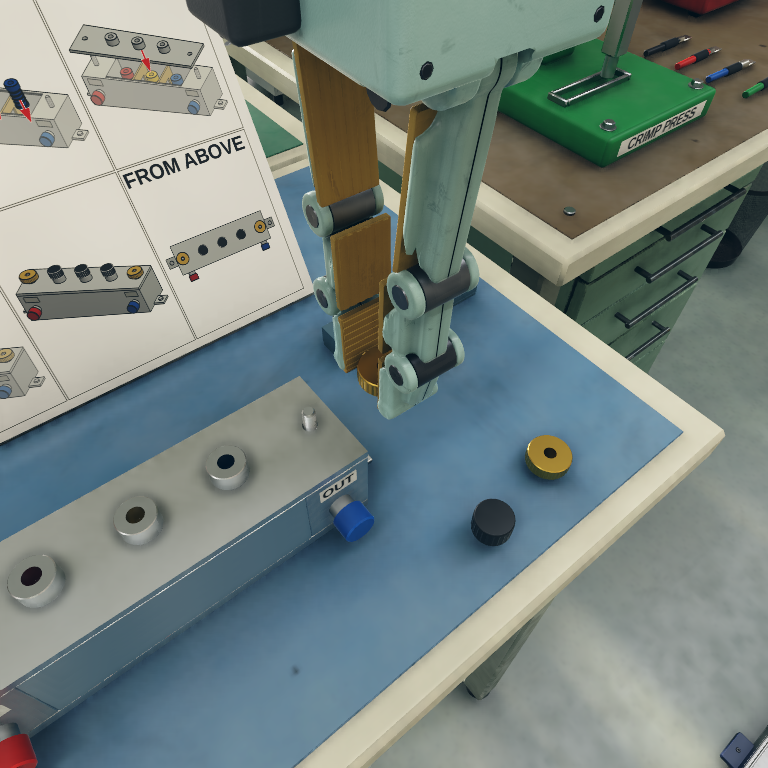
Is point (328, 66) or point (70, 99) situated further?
point (70, 99)

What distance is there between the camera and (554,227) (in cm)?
59.0

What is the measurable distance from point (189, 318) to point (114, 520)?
201 millimetres

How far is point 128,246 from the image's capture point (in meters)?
0.43

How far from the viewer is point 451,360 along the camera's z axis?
0.28 meters

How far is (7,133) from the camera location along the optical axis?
0.38 meters

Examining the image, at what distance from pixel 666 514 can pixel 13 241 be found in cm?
135.1

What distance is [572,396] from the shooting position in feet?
1.49

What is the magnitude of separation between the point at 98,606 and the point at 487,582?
8.44 inches

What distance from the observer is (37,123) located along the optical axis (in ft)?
1.26

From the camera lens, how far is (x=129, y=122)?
1.356 feet

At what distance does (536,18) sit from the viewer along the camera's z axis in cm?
15.6

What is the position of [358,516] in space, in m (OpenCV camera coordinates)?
(-0.015, 0.077, 0.350)

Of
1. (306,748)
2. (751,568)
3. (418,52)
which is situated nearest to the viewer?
(418,52)

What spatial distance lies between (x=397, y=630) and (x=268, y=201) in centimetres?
33.2

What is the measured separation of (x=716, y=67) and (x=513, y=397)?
26.95 inches

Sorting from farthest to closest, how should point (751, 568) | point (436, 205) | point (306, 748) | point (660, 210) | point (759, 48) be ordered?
point (751, 568) → point (759, 48) → point (660, 210) → point (306, 748) → point (436, 205)

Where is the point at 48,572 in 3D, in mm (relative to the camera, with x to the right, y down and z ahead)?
(-161, 90, 286)

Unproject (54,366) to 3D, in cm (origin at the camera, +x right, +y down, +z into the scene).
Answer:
(-23.2, -1.2, 42.2)

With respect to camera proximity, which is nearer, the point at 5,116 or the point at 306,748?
the point at 306,748

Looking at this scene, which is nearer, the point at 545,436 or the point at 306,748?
the point at 306,748

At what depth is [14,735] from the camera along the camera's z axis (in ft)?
0.92

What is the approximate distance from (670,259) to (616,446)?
0.65 meters
